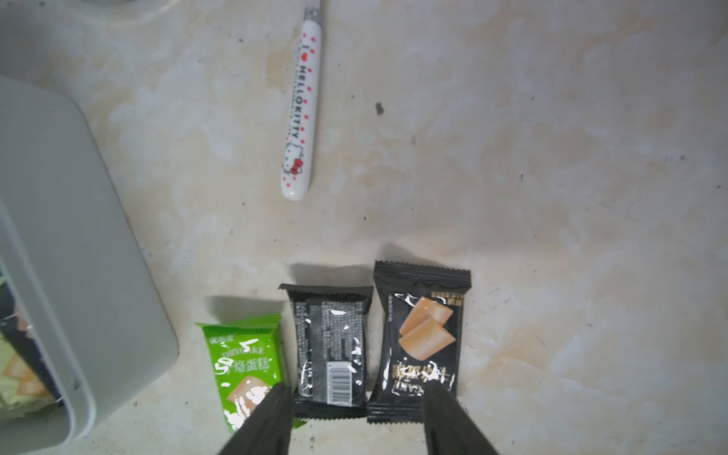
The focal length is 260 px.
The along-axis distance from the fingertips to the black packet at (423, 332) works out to 39 mm.
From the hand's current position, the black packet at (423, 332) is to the right.
